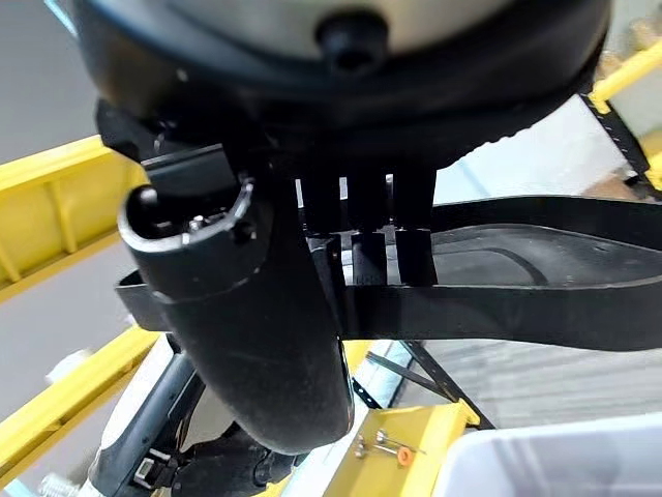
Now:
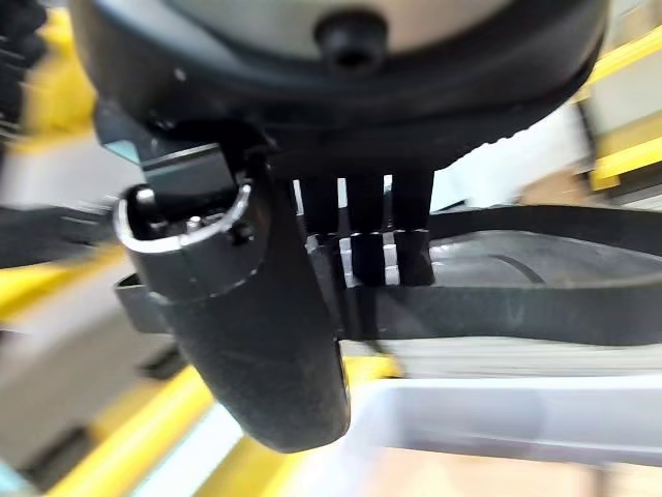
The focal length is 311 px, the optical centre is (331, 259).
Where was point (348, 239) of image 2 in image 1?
moved
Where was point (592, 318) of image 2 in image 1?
moved
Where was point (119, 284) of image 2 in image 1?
on the gripper
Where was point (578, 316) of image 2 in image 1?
moved
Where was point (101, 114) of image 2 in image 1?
on the gripper
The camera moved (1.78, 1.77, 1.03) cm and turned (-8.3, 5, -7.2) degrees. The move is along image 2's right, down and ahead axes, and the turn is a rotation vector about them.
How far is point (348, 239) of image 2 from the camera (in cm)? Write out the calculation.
Match in image 1: it moved, so can't triangulate
Estimated depth: about 11.9 cm
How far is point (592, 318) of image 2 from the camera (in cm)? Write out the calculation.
Match in image 1: it moved, so can't triangulate
Estimated depth: about 8.9 cm
